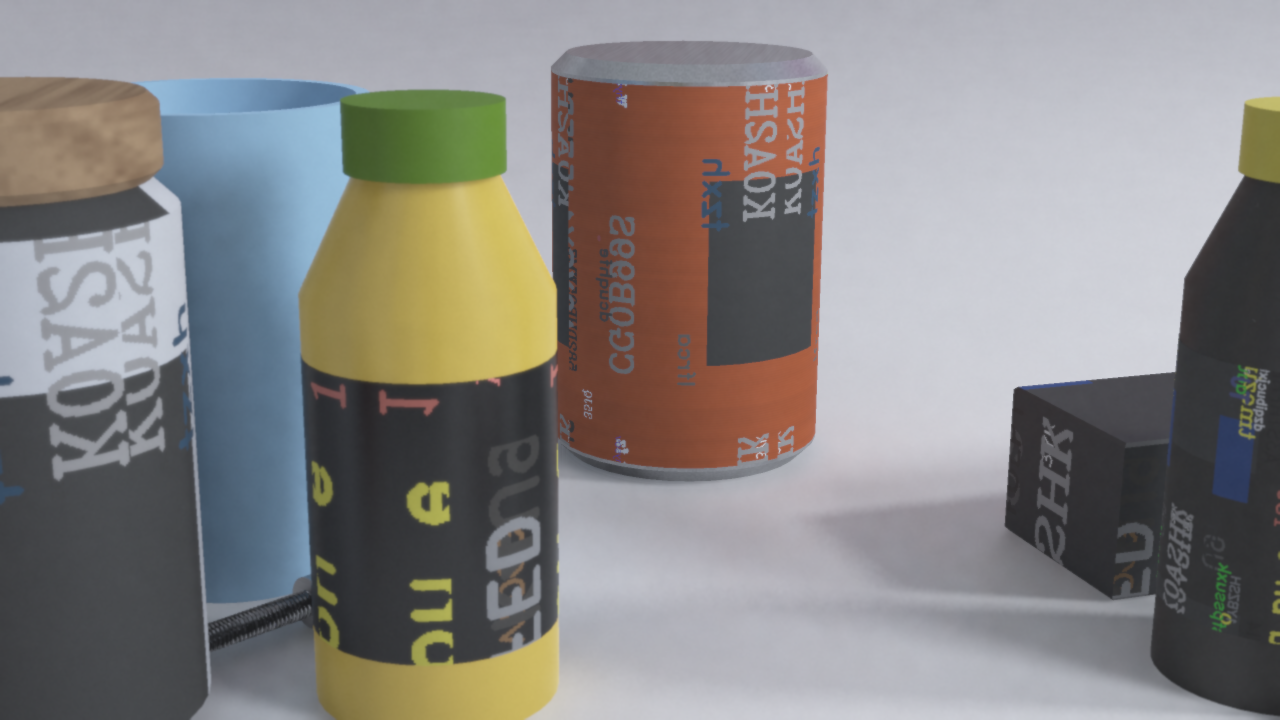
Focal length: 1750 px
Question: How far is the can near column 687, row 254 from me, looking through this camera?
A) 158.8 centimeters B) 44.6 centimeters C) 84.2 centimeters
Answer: B) 44.6 centimeters

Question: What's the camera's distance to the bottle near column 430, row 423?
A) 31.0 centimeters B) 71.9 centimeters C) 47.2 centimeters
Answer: A) 31.0 centimeters

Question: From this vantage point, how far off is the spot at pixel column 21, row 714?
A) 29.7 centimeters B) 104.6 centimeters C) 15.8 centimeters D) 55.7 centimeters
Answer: A) 29.7 centimeters

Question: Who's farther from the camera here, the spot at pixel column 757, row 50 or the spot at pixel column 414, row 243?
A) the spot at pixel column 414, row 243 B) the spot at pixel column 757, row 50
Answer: B) the spot at pixel column 757, row 50

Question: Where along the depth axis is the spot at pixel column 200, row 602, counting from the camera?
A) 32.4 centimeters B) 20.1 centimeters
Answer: A) 32.4 centimeters

